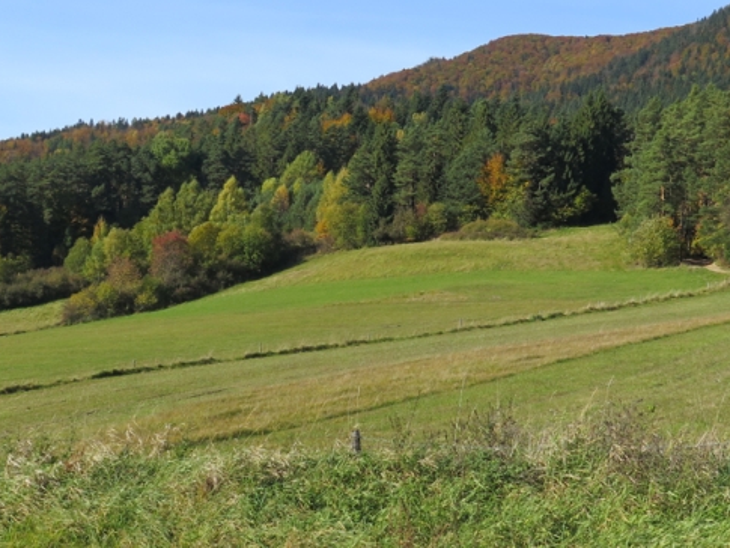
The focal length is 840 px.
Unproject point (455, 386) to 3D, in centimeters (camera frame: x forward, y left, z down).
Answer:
(2334, -253, 312)

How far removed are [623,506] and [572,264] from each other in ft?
234

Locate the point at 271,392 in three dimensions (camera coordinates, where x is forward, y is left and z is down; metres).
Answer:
(24.16, 2.63, 3.36)

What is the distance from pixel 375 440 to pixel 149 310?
71100 millimetres

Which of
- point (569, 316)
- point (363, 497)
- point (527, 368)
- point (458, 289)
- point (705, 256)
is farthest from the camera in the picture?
point (705, 256)

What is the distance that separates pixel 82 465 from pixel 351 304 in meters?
54.6

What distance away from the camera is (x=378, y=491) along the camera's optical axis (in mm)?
7458

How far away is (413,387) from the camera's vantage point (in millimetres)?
23180

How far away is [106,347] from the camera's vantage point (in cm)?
4850

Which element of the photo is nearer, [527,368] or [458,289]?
[527,368]

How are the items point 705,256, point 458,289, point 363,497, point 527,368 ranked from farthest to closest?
point 705,256
point 458,289
point 527,368
point 363,497

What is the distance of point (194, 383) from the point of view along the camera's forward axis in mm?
30121

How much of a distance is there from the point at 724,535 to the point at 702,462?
1.02 m

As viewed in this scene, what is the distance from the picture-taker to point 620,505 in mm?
6479

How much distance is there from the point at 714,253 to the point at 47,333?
5438 centimetres

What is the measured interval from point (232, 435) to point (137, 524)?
10.4 metres

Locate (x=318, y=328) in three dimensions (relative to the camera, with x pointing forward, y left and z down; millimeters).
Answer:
(50592, 2737, 3283)

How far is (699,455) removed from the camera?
271 inches

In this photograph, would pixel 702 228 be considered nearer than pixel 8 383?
No

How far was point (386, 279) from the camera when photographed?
77141 mm

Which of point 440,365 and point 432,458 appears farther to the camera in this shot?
point 440,365

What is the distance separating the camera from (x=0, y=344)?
56.1 m

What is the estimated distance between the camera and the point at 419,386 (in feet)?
76.7
